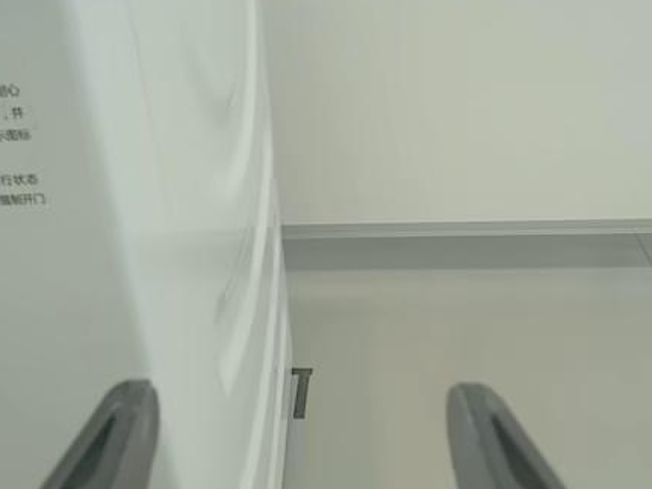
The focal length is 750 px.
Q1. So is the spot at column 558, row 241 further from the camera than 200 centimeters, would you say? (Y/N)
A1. N.

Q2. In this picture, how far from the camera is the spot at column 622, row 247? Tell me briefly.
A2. About 100.9 centimeters from the camera.

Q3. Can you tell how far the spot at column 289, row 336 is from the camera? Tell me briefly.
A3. Roughly 78.0 centimeters from the viewpoint.

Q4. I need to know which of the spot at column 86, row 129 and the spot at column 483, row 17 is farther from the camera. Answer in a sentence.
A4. The spot at column 483, row 17 is further away.

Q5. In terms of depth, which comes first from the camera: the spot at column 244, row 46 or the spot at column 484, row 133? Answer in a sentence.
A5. The spot at column 244, row 46 is closest.

